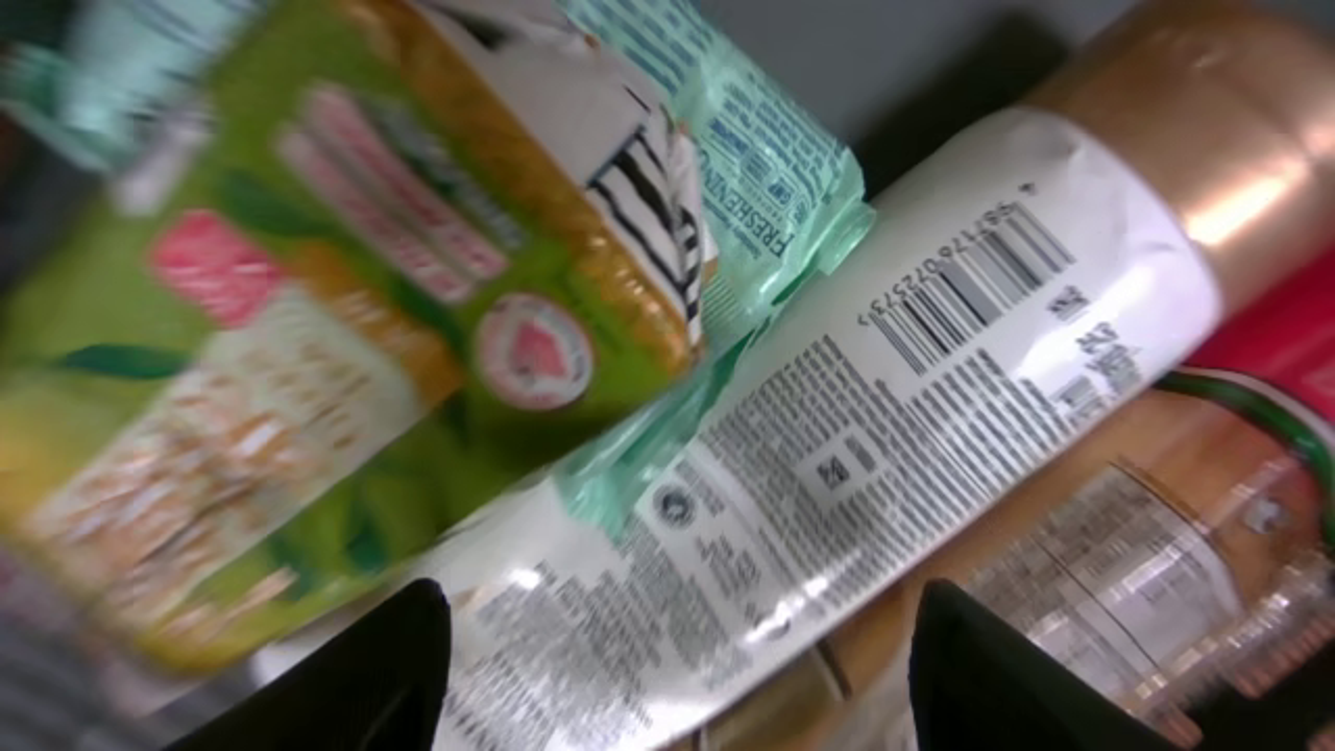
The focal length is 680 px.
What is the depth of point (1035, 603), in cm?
9.9
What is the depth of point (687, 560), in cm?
12.0
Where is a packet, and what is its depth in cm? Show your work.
Location: (378, 303)
Edges: (194, 111), (466, 514)
Size in pixels = sqrt((466 - 194)^2 + (514 - 111)^2) = 486 px
Physical size ≈ 5.8 cm
Depth = focal length * physical size / size in pixels = 680 * 5.8 / 486 = 8.1 cm
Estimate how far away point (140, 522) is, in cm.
10.3
